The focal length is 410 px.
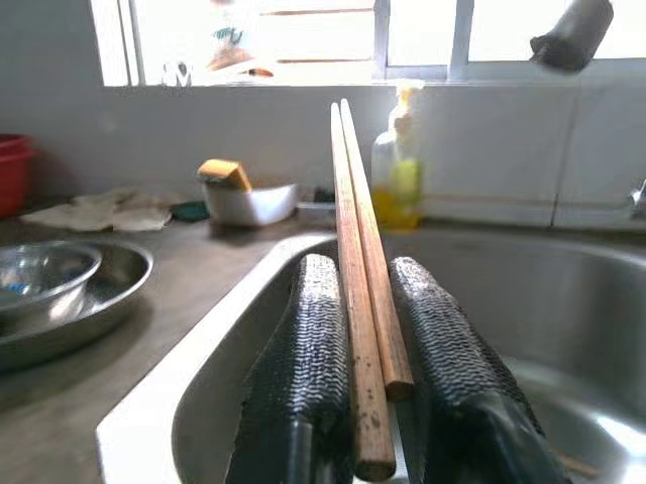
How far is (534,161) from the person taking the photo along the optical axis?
1.819ft

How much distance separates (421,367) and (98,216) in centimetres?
64.3

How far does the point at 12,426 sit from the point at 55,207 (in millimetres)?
522

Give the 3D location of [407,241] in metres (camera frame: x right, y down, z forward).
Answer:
(0.112, 0.005, 0.555)

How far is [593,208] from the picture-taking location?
55.7 centimetres

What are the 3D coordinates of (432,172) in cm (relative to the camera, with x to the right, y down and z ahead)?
(15.6, -9.4, 58.9)

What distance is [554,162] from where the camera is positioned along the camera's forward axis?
54.9cm

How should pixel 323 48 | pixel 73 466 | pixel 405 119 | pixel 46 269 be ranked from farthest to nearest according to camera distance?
pixel 323 48, pixel 405 119, pixel 46 269, pixel 73 466

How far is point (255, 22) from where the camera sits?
84.9 cm

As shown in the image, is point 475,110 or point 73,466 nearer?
point 73,466

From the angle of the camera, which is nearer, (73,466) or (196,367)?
(73,466)

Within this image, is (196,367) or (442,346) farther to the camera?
(196,367)

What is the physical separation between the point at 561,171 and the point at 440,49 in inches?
10.17

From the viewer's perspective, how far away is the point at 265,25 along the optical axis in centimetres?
85.1

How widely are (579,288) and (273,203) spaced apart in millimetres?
402

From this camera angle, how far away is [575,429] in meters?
0.48

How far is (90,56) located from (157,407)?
2.214 feet

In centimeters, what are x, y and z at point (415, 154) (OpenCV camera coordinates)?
(11.8, -10.8, 53.1)

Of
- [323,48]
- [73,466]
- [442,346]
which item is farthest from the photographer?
[323,48]

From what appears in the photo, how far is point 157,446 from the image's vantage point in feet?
0.67

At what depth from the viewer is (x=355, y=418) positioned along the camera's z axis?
0.206 feet

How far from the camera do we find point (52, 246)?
0.36 meters

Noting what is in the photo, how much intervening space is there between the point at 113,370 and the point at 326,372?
0.26m
